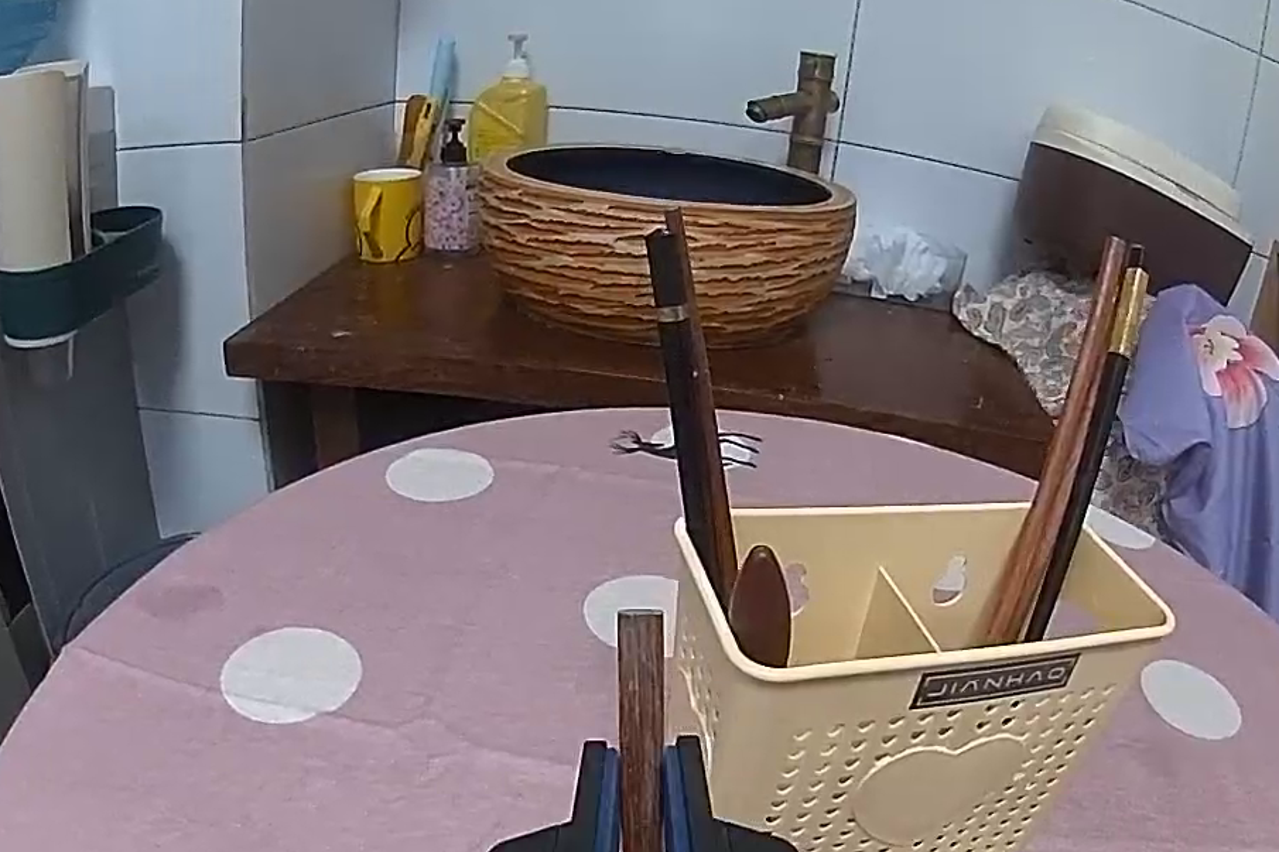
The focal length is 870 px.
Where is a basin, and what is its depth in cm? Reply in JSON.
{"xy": [566, 211], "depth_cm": 69.1}
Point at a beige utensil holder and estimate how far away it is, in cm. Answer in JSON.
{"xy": [903, 753], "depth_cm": 22.0}
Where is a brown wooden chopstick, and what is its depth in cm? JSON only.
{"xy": [1029, 555], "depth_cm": 26.7}
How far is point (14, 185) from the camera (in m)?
0.502
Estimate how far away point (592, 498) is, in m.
0.549
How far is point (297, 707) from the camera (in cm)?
37.0
